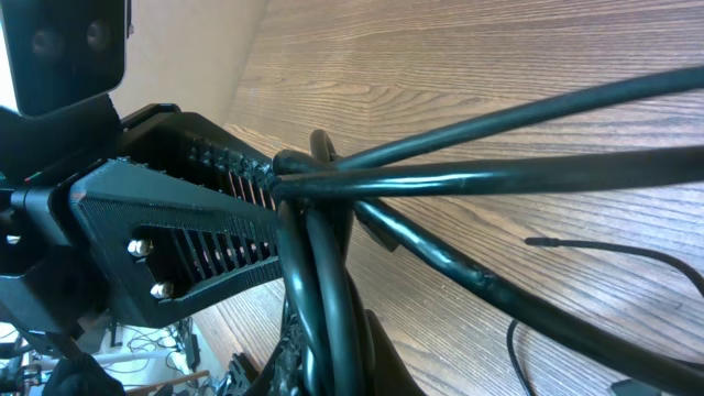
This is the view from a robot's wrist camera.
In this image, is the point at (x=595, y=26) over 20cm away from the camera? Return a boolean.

true

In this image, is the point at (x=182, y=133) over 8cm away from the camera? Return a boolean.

true

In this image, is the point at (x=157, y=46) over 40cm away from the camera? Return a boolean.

true

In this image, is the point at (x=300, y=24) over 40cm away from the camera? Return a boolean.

true

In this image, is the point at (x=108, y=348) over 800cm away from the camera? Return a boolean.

false

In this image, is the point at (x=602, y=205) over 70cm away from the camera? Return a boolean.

false

